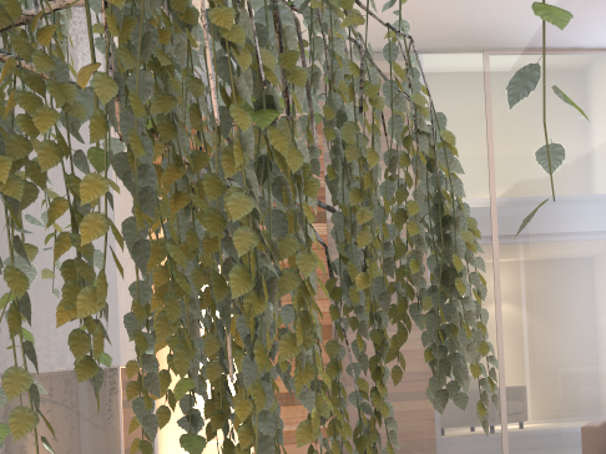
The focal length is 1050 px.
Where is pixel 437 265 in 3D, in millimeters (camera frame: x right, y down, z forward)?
(151, 42, 1199)

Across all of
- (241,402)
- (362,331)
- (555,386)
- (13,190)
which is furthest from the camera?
(555,386)

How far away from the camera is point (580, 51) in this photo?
3334 mm

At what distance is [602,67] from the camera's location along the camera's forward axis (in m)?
3.33

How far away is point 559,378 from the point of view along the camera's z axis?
3.18 metres

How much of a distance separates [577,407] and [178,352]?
8.50 ft

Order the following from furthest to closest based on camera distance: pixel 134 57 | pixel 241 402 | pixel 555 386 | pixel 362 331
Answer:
pixel 555 386 → pixel 362 331 → pixel 241 402 → pixel 134 57

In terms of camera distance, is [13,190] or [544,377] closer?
[13,190]

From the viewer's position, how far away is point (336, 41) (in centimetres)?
121

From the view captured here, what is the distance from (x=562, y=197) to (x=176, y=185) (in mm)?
2532

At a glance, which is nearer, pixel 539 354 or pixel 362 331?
pixel 362 331

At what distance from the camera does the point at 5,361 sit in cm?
319

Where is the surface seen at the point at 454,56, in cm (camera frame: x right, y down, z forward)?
(46, -53, 333)

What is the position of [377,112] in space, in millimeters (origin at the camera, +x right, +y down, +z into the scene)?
(77, -120, 1144)

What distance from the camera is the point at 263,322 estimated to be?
0.79 meters

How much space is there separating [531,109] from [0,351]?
67.7 inches

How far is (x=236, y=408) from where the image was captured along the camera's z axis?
1.06m

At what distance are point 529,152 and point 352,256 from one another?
2.20 meters

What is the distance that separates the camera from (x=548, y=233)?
3.25 meters

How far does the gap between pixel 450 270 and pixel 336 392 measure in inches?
7.8

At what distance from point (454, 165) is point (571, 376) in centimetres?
217

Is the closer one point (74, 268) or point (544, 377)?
point (74, 268)

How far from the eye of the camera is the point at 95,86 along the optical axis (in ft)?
2.42
